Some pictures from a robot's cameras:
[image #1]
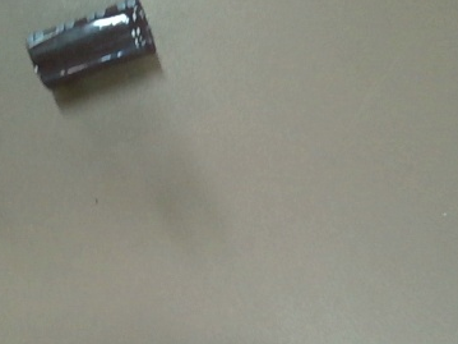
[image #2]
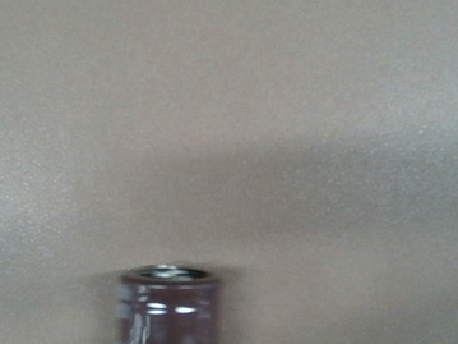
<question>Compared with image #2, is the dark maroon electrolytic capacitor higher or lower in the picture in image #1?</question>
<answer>Higher</answer>
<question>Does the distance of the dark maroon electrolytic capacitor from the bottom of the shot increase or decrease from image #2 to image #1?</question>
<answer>Increase</answer>
